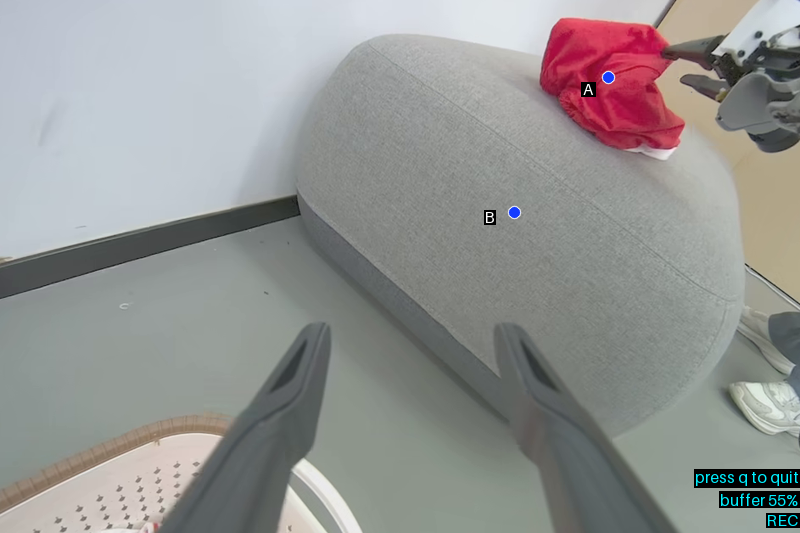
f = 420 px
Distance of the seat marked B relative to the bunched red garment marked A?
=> 0.173 metres
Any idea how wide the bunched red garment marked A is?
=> 0.128 metres
